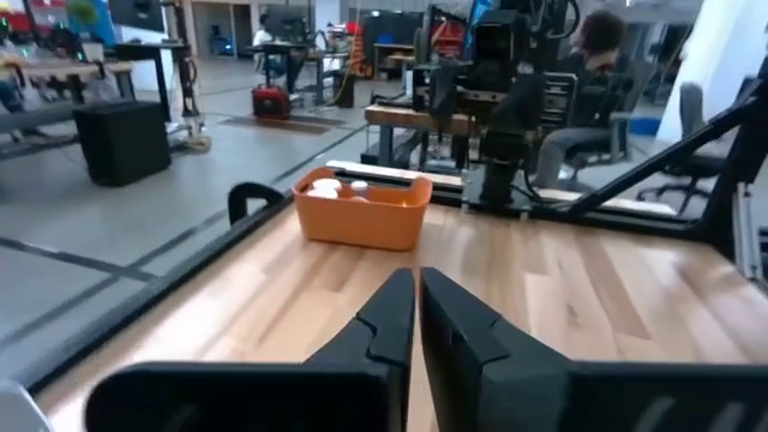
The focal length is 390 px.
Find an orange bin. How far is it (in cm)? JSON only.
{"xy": [379, 222], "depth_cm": 54.4}
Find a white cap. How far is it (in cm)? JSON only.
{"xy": [324, 184], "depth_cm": 61.1}
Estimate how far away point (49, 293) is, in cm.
173.0
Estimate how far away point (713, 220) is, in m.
0.63
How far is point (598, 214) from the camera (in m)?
0.69
